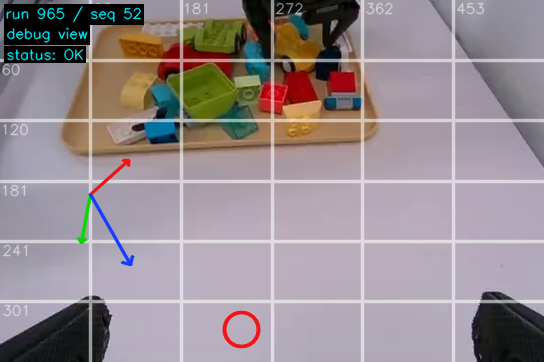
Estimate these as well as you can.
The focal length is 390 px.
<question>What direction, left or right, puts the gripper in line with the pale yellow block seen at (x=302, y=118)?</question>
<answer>Right.</answer>
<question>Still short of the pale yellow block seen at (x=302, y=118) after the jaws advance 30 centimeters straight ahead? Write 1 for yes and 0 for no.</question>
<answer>1</answer>
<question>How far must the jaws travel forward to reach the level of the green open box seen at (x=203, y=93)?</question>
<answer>40.1 centimeters.</answer>
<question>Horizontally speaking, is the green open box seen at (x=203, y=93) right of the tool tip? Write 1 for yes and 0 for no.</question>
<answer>0</answer>
